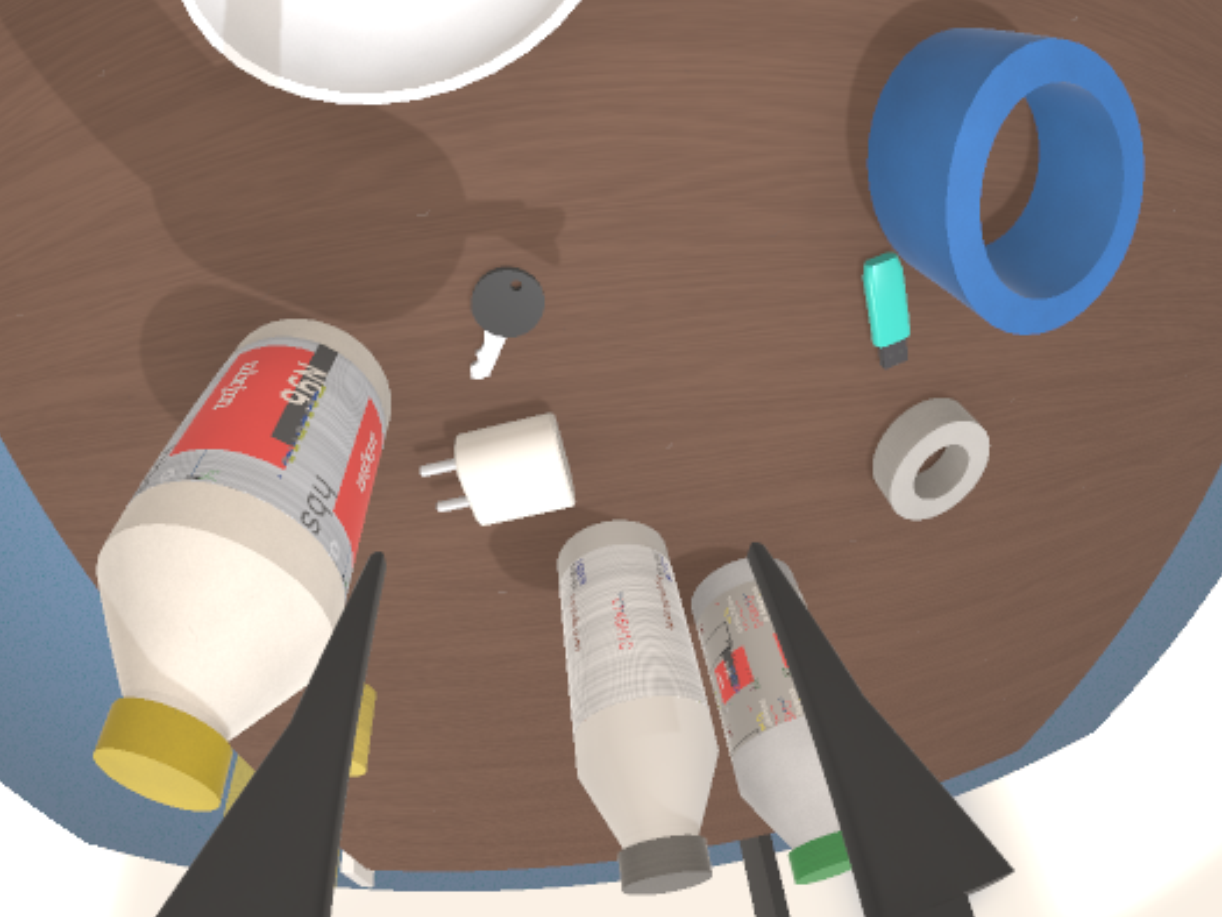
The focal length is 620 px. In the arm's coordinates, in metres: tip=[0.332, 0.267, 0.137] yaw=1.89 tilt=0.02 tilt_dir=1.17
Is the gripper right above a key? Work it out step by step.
Key: pixel (503, 313)
Spot straight below the gripper: (540, 312)
Error right in the picture: about -0.012 m
Error up in the picture: about 0.000 m
Picture right, in the arm's axes = (cos(yaw), sin(yaw)) = (cos(1.89), sin(1.89)) = (-0.314, 0.949)
Picture up, in the arm's axes = (-sin(yaw), cos(yaw)) = (-0.949, -0.314)
Move = error right * picture right + error up * picture up = -0.012 * (-0.314, 0.949) + 0.000 * (-0.949, -0.314) = (0.004, -0.011) m
New position = tip + move = (0.332, 0.267) + (0.004, -0.011) = (0.336, 0.256) m
Distance to move = sqrt(0.004^2 + (-0.011)^2) = 0.012 m
Lined up (within 0.02 m)? 0.012 < 0.02, so yes
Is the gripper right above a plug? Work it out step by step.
Plug: pixel (508, 471)
Spot straight below the gripper: (540, 312)
Error right in the picture: about -0.012 m
Error up in the picture: about -0.052 m
Picture right, in the arm's axes = (cos(yaw), sin(yaw)) = (cos(1.89), sin(1.89)) = (-0.314, 0.949)
Picture up, in the arm's axes = (-sin(yaw), cos(yaw)) = (-0.949, -0.314)
Move = error right * picture right + error up * picture up = -0.012 * (-0.314, 0.949) + (-0.052) * (-0.949, -0.314) = (0.053, 0.005) m
New position = tip + move = (0.332, 0.267) + (0.053, 0.005) = (0.385, 0.272) m
Distance to move = sqrt(0.053^2 + 0.005^2) = 0.053 m
Lined up (within 0.02 m)? 0.053 >= 0.02, so no
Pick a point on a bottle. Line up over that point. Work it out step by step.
Bottle: pixel (238, 555)
Spot straight below the gripper: (540, 312)
Error right in the picture: about -0.071 m
Error up in the picture: about -0.007 m
Picture right, in the arm's axes = (cos(yaw), sin(yaw)) = (cos(1.89), sin(1.89)) = (-0.314, 0.949)
Picture up, in the arm's axes = (-sin(yaw), cos(yaw)) = (-0.949, -0.314)
Move = error right * picture right + error up * picture up = -0.071 * (-0.314, 0.949) + (-0.007) * (-0.949, -0.314) = (0.029, -0.065) m
New position = tip + move = (0.332, 0.267) + (0.029, -0.065) = (0.361, 0.202) m
Distance to move = sqrt(0.029^2 + (-0.065)^2) = 0.071 m
Already lined up (within 0.02 m)? 0.071 >= 0.02, so no
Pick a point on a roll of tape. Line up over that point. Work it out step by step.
Roll of tape: pixel (946, 159)
Spot straight below the gripper: (540, 312)
Error right in the picture: about 0.115 m
Error up in the picture: about 0.071 m
Picture right, in the arm's axes = (cos(yaw), sin(yaw)) = (cos(1.89), sin(1.89)) = (-0.314, 0.949)
Picture up, in the arm's axes = (-sin(yaw), cos(yaw)) = (-0.949, -0.314)
Move = error right * picture right + error up * picture up = 0.115 * (-0.314, 0.949) + 0.071 * (-0.949, -0.314) = (-0.103, 0.087) m
New position = tip + move = (0.332, 0.267) + (-0.103, 0.087) = (0.229, 0.354) m
Distance to move = sqrt((-0.103)^2 + 0.087^2) = 0.135 m
Already lined up (within 0.02 m)? 0.135 >= 0.02, so no
